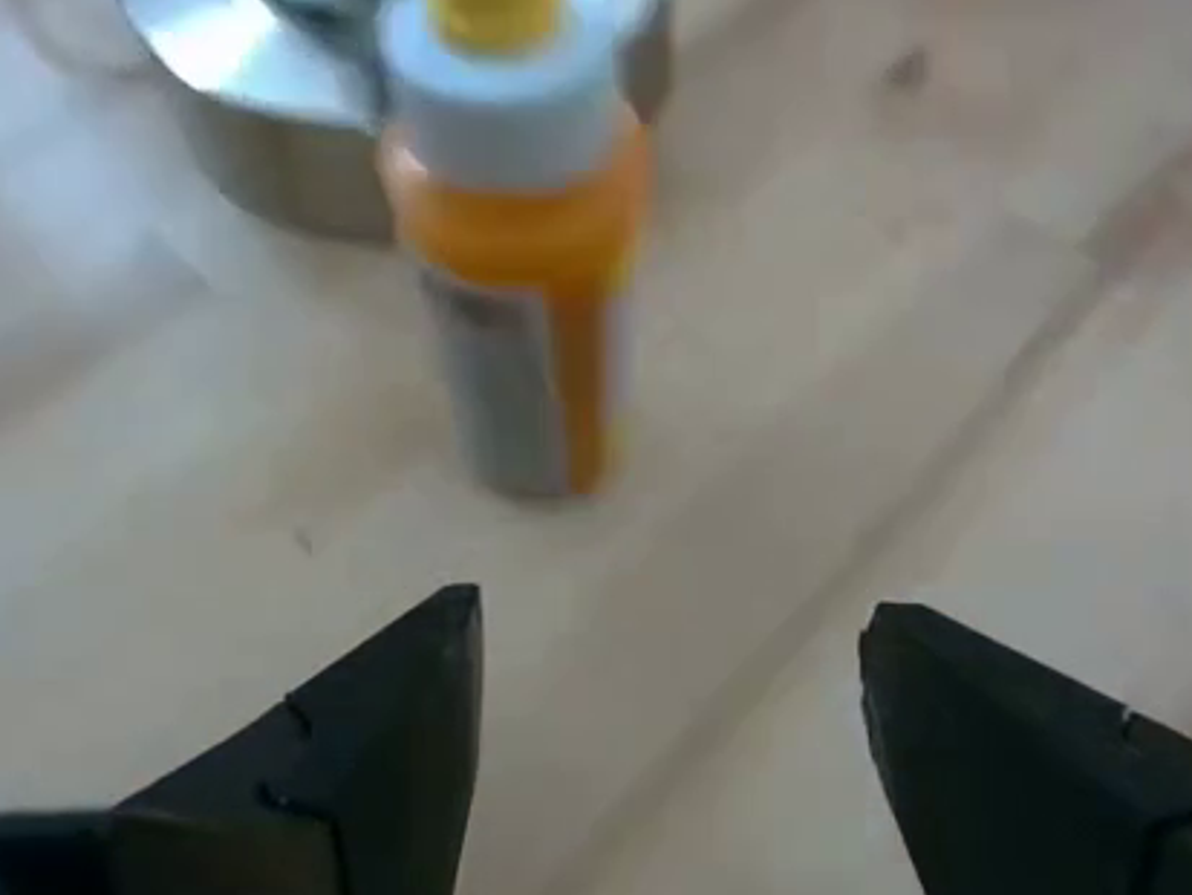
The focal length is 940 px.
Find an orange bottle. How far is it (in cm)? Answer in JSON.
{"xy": [515, 142], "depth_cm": 10.7}
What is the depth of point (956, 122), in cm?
22.1
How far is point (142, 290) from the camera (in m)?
0.20
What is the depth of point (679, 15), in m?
0.24
